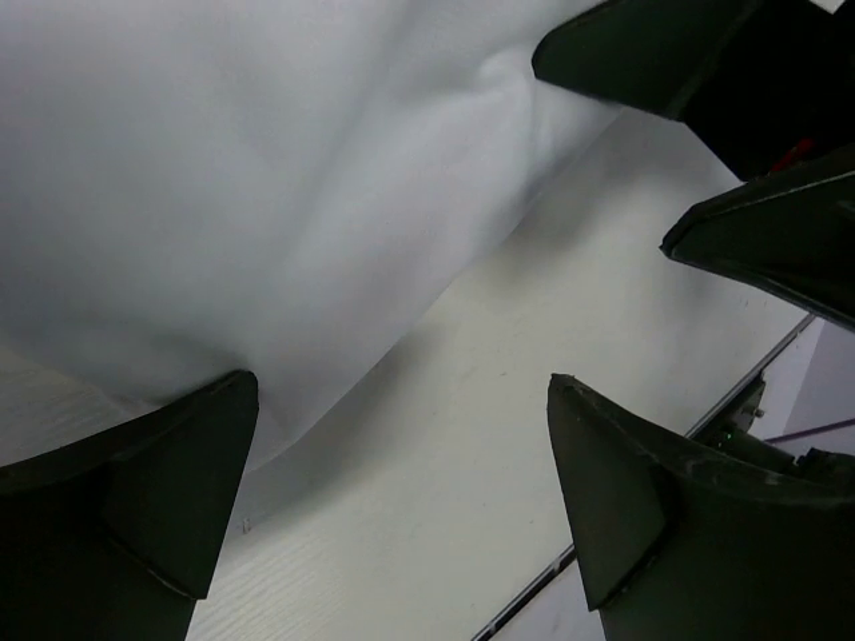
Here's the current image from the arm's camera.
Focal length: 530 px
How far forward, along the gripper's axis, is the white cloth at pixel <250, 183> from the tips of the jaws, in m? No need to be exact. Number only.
0.03
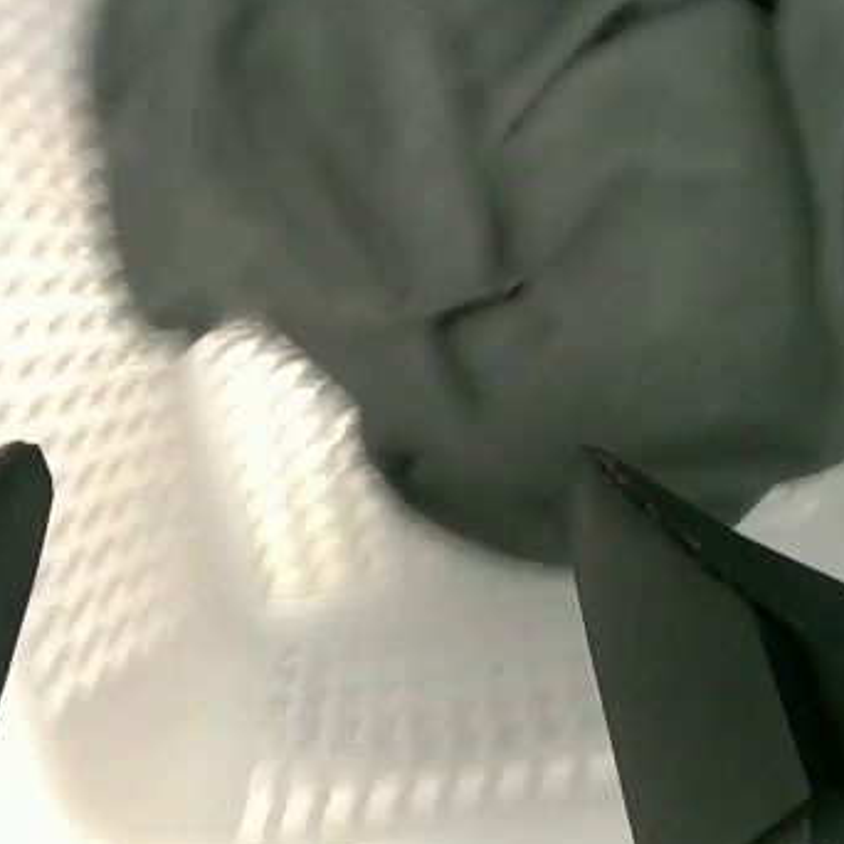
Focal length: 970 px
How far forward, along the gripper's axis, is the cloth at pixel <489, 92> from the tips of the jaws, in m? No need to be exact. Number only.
0.12
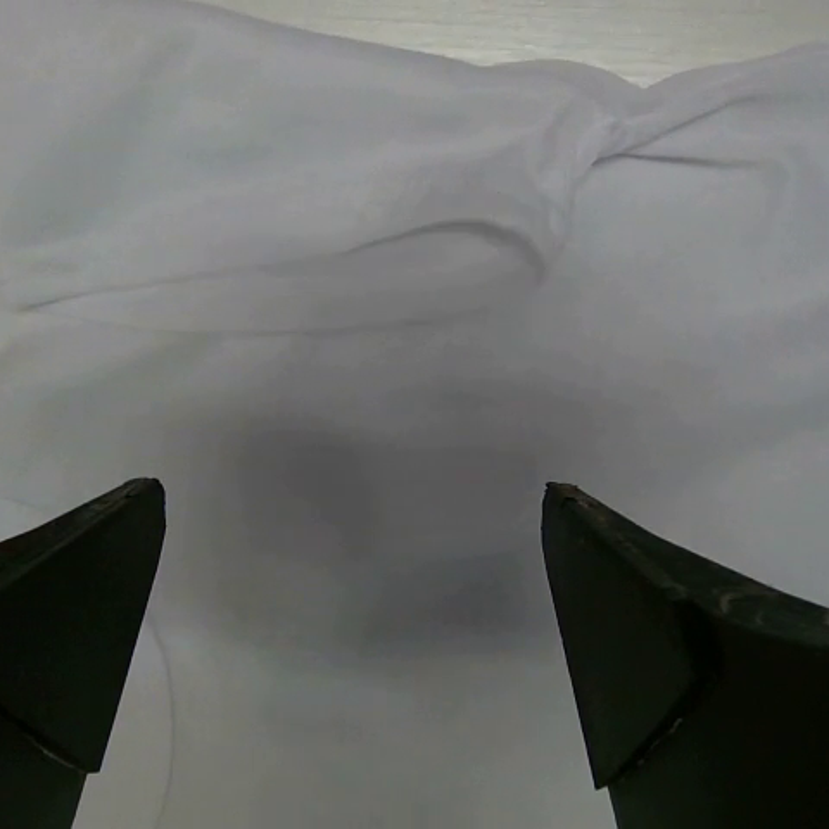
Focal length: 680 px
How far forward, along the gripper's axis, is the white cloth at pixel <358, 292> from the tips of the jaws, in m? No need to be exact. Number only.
0.07
